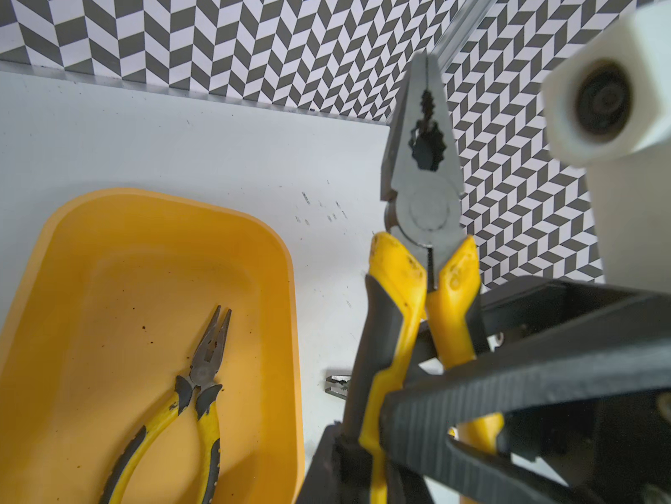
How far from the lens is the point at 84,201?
0.758ft

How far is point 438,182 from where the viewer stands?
0.291 ft

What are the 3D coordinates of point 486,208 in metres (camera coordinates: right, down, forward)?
(0.305, -0.080, 0.561)

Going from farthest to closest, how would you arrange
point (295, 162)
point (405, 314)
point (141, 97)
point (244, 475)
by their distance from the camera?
point (295, 162) → point (141, 97) → point (244, 475) → point (405, 314)

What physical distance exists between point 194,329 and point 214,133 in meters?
0.278

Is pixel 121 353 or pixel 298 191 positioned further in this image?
pixel 298 191

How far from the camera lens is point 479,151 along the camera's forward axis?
54.8cm

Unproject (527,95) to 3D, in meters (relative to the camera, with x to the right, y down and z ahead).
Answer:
(0.326, -0.247, 0.478)

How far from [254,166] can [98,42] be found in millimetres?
198

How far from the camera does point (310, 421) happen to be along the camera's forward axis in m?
0.290

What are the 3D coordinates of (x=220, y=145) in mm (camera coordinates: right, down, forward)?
(-165, -143, 420)

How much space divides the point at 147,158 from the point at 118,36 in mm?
120

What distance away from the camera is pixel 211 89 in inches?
16.64

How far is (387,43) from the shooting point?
488 mm

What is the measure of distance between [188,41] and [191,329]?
32.7cm

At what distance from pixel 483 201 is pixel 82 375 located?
2.065ft

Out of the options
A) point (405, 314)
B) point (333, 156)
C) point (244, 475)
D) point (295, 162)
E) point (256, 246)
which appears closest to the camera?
point (405, 314)

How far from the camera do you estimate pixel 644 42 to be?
6.8cm

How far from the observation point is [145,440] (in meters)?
0.212

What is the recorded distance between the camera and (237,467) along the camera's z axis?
234mm

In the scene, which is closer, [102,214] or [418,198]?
[418,198]

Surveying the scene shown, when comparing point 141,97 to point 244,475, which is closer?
point 244,475

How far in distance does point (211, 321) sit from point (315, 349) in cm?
12.1
